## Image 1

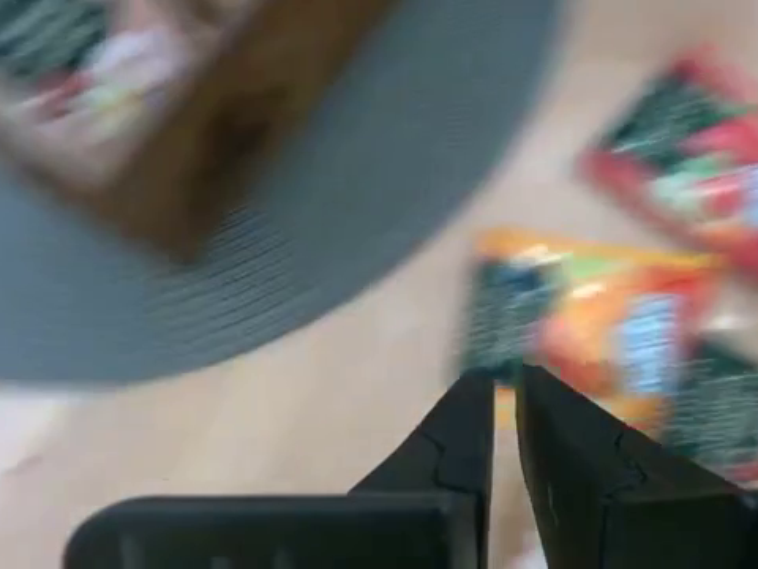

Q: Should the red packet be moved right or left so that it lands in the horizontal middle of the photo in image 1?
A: Left
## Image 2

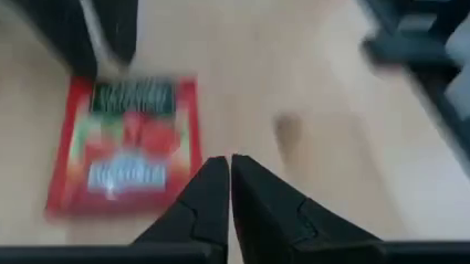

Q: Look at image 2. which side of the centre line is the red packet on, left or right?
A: Left
